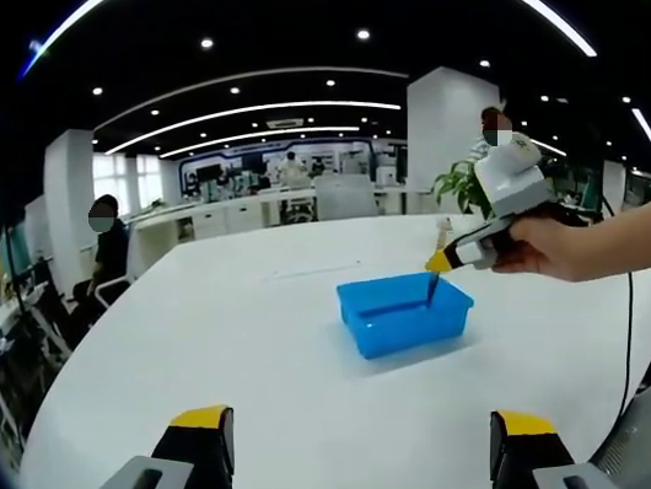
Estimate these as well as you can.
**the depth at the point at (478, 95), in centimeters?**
The depth is 241.4 cm.

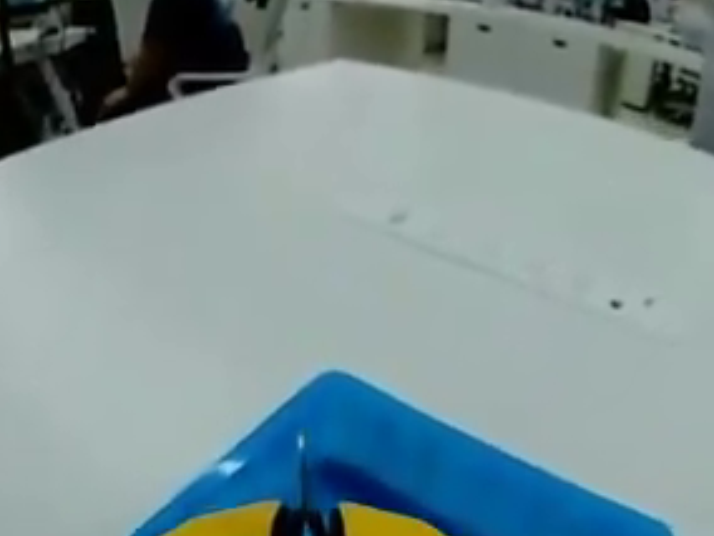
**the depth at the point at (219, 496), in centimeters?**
The depth is 18.5 cm.

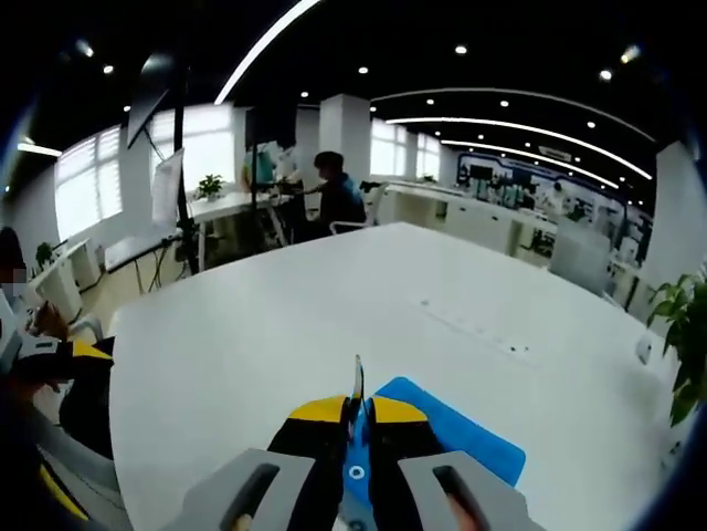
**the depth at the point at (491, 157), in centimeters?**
The depth is 454.5 cm.

